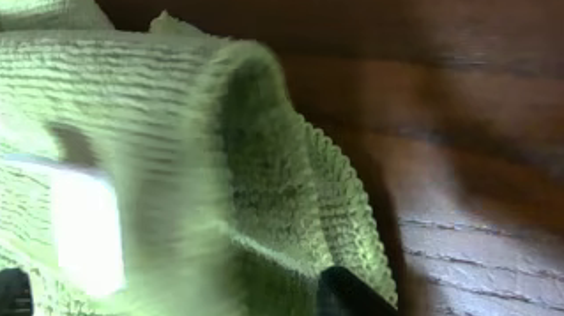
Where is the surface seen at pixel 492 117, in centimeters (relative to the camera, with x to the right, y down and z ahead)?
(3.7, -0.8, 11.3)

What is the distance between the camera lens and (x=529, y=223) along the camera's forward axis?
0.372 ft

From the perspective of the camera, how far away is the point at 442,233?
0.122 m

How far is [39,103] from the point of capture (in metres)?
0.124

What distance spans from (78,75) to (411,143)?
0.069 m

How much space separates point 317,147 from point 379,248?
24 mm

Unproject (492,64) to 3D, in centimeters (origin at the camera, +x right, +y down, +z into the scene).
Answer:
(3.7, -1.7, 11.1)

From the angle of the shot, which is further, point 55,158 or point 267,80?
point 55,158

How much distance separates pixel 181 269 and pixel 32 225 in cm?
5.4

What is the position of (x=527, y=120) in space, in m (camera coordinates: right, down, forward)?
(0.042, -0.007, 0.110)

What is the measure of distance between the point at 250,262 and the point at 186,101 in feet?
0.123

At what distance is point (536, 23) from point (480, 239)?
0.133ft

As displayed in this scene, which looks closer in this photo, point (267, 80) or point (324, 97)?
point (267, 80)

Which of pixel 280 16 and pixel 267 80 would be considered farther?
pixel 280 16

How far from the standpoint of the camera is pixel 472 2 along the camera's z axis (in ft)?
0.362

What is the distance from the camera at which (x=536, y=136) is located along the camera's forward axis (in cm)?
11.0

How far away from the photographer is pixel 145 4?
0.151 metres

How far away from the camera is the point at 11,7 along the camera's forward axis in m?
0.167

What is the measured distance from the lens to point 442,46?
0.115 meters

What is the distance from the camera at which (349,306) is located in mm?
84

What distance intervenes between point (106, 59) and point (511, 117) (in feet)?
0.250
